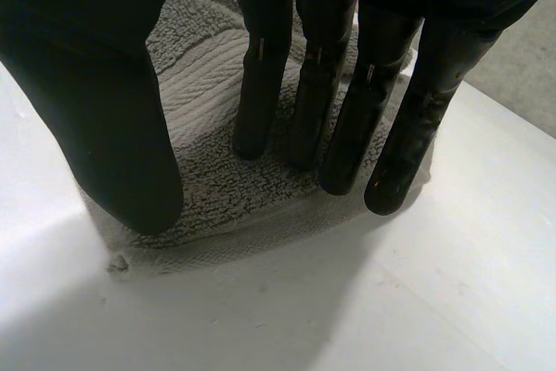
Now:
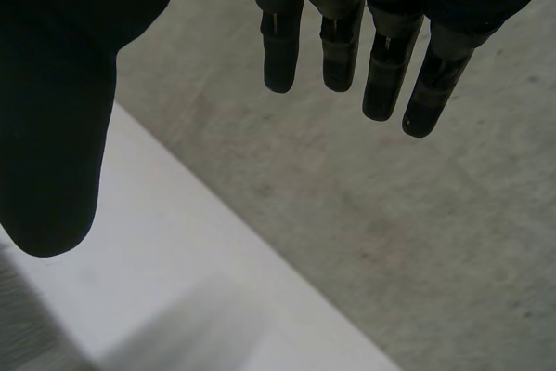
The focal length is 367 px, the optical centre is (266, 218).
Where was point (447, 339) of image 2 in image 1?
out of view
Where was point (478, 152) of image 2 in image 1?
out of view
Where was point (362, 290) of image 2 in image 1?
out of view
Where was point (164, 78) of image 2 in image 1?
out of view
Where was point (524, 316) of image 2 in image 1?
out of view
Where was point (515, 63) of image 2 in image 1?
out of view
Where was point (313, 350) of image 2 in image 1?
out of view
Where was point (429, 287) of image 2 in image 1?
out of view
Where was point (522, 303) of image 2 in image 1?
out of view
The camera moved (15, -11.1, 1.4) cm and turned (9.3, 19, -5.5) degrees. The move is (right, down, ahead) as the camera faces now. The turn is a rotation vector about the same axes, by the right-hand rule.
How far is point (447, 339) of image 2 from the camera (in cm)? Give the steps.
In image 1: out of view, so can't triangulate
Estimated depth ≈ 58.8 cm
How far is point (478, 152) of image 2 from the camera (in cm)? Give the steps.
In image 1: out of view, so can't triangulate
Estimated depth ≈ 52.1 cm
